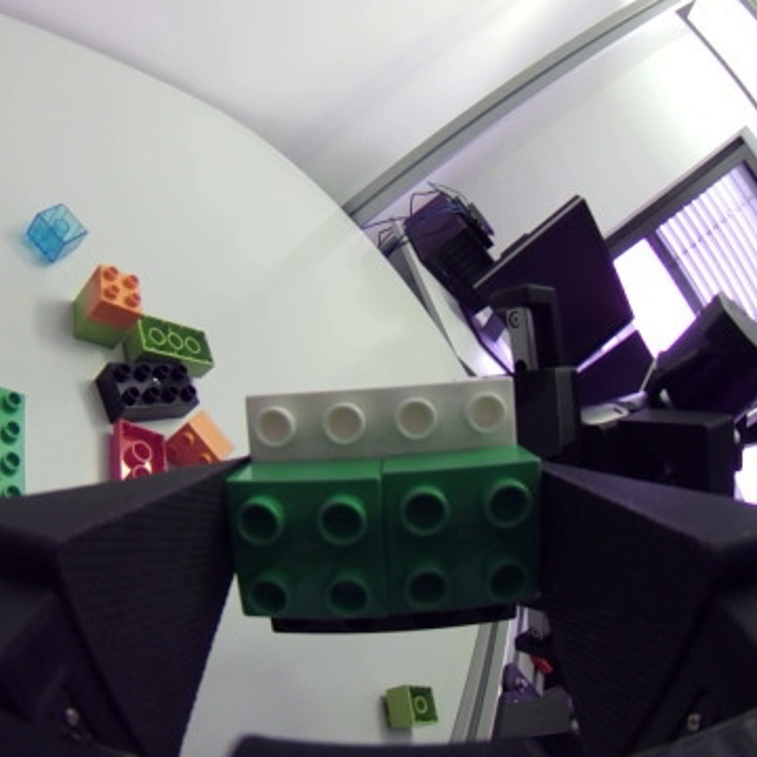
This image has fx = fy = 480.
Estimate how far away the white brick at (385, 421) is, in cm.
11.6
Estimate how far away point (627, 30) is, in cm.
87.2
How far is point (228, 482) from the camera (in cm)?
9.6
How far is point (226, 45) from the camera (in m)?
0.68
